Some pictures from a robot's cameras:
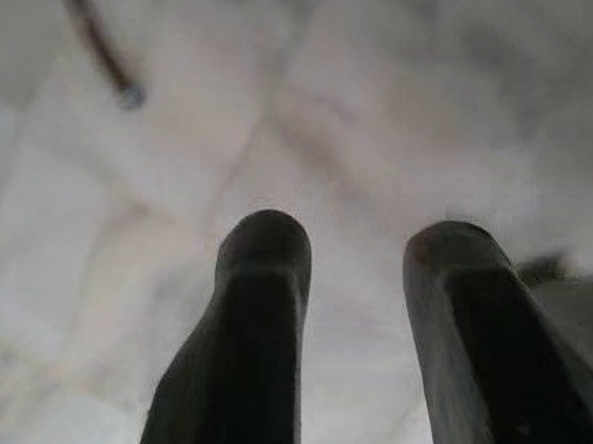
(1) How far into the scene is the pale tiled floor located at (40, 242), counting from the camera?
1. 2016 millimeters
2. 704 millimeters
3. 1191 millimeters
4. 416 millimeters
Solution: 2
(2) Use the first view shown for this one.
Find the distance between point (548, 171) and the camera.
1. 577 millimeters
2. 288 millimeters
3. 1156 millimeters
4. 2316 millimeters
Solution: 1
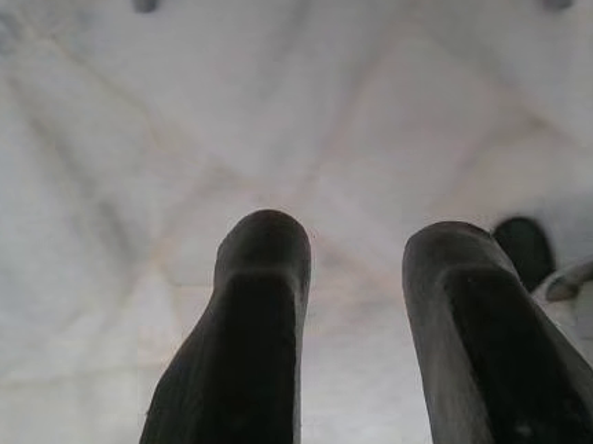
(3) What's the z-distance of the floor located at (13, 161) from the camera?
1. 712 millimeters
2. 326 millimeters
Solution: 1
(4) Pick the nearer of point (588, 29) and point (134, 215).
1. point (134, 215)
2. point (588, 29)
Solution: 2
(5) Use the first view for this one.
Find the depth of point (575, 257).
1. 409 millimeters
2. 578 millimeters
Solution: 2
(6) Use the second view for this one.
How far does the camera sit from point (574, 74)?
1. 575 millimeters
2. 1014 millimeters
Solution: 1
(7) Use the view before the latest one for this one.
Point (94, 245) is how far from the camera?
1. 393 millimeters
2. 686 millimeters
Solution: 2
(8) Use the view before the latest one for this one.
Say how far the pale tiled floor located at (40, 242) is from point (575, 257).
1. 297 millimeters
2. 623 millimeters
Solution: 2
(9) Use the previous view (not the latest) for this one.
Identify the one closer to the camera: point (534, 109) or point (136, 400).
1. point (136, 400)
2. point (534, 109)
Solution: 2
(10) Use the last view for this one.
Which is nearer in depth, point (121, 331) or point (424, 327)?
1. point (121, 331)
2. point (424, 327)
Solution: 2
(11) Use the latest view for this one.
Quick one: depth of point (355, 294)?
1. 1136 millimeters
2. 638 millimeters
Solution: 2
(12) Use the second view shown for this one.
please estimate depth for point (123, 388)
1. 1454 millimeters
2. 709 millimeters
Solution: 2
